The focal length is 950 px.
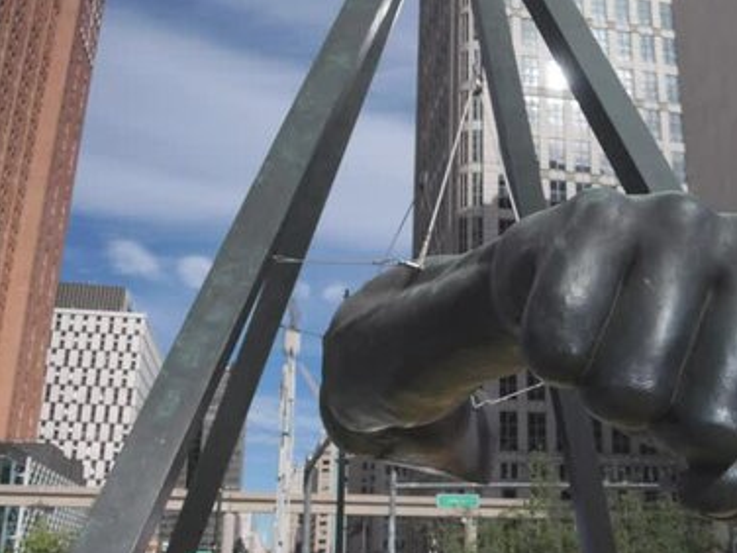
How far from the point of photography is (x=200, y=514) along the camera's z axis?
22.8ft

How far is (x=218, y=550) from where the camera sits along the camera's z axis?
235 feet

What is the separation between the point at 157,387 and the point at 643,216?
3.56 m

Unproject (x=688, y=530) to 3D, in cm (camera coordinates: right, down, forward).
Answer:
(1967, 1560, 5736)

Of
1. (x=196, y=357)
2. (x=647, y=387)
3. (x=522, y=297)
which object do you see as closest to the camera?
(x=647, y=387)

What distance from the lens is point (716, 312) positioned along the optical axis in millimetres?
3064

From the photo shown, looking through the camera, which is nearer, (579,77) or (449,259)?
(449,259)

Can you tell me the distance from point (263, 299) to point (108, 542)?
2.46 m

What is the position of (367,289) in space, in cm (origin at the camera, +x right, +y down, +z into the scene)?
(0, 7, 499)

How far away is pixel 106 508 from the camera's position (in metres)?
5.35

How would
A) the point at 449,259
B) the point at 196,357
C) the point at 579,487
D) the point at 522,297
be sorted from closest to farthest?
the point at 522,297 → the point at 449,259 → the point at 196,357 → the point at 579,487

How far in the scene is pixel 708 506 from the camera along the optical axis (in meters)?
3.05

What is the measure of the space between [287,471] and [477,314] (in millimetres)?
37287

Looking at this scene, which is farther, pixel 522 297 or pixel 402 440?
pixel 402 440

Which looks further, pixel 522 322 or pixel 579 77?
pixel 579 77

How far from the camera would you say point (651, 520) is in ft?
186

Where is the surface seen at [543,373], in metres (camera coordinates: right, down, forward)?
(0.59, 0.32, 3.15)

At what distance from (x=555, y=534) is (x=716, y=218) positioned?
173 ft

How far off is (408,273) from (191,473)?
12.1ft

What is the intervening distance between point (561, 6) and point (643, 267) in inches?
223

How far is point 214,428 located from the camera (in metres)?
7.28

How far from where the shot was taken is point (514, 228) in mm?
3594

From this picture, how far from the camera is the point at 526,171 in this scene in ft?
28.6
